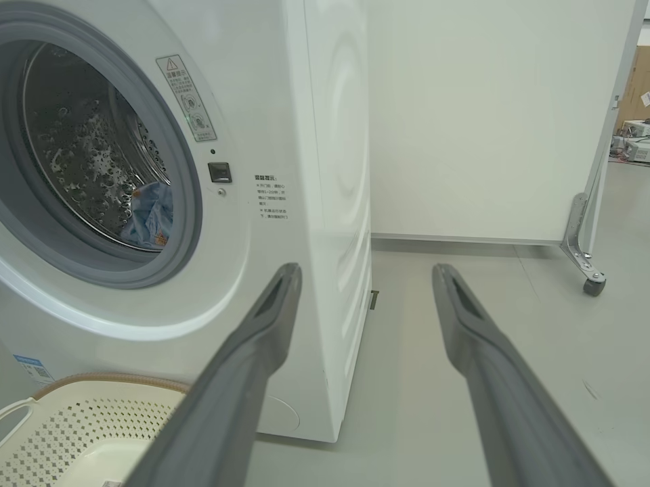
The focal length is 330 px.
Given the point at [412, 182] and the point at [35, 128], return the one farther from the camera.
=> The point at [412, 182]
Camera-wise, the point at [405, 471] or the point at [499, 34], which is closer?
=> The point at [405, 471]
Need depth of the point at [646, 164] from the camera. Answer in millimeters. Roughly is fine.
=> Approx. 1931 millimeters
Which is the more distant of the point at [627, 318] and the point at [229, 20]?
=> The point at [627, 318]
